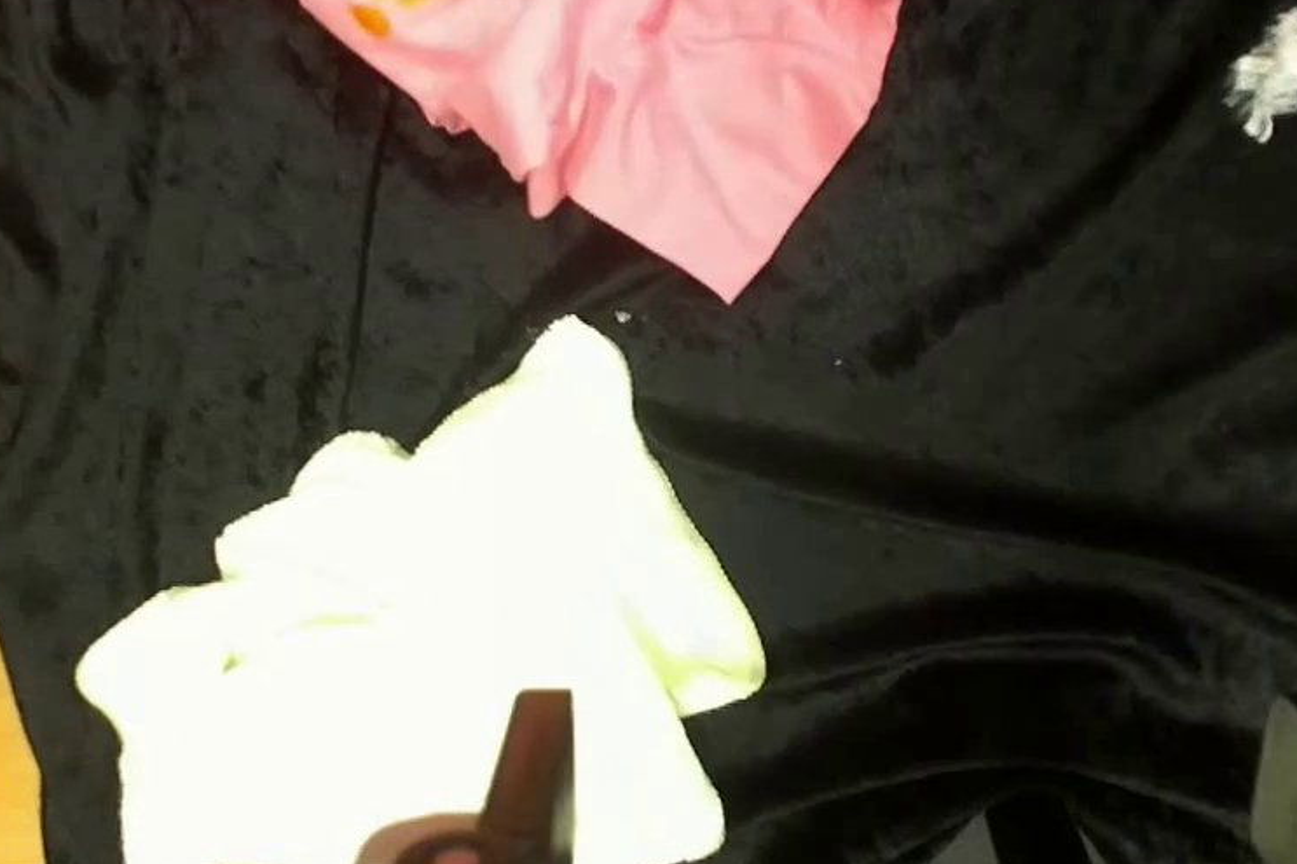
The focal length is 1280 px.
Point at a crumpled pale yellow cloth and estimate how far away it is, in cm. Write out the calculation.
Pixel: (416, 622)
Endpoints: (121, 840), (710, 549)
Size in pixels = sqrt((710 - 121)**2 + (840 - 549)**2) = 657 px
Actual size ~ 24.7 cm
Depth = focal length * actual size / size in pixels = 1280 * 24.7 / 657 = 48.1 cm
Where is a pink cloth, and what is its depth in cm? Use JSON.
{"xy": [643, 81], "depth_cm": 39.1}
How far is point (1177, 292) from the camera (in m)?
0.417
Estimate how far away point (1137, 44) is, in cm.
40.1
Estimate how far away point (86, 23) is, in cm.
42.8
